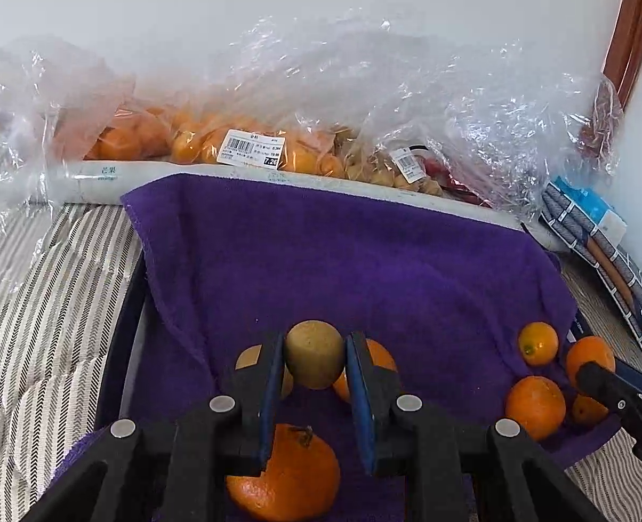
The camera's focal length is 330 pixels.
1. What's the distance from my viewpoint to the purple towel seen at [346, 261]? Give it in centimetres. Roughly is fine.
23 centimetres
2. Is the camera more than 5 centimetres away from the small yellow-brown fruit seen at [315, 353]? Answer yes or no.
yes
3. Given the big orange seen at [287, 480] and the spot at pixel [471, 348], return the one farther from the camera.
the spot at pixel [471, 348]
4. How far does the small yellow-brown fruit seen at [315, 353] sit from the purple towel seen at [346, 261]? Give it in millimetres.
124 millimetres
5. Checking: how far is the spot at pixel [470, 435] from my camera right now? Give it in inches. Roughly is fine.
3 inches
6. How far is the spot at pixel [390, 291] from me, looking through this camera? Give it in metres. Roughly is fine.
0.22 metres
